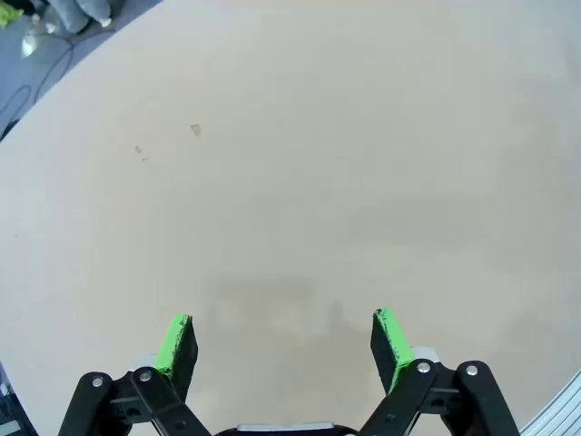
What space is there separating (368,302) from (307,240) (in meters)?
0.067

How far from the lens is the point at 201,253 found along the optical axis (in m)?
0.260

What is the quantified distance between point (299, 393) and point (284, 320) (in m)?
0.061

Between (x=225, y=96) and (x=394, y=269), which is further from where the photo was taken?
(x=225, y=96)

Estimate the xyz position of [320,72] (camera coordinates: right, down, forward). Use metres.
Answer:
(0.027, -0.133, 0.272)

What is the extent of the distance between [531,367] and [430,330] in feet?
0.373

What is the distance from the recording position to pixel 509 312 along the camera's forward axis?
0.742ft

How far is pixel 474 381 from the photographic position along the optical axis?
8.3 centimetres

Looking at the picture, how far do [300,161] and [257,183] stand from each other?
39 millimetres

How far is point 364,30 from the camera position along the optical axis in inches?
10.80

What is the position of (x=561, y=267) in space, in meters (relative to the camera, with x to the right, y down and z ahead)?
(0.246, 0.041, 0.225)

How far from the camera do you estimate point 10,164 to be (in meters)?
0.299

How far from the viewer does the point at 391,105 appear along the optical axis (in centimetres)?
26.1

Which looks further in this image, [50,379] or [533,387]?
[50,379]

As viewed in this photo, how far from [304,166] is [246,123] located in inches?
2.53

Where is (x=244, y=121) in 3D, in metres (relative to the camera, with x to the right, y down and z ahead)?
(-0.039, -0.087, 0.272)

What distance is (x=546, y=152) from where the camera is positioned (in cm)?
24.0

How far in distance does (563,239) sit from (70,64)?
2.131 m

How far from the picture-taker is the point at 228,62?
283mm

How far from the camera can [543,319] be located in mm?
221
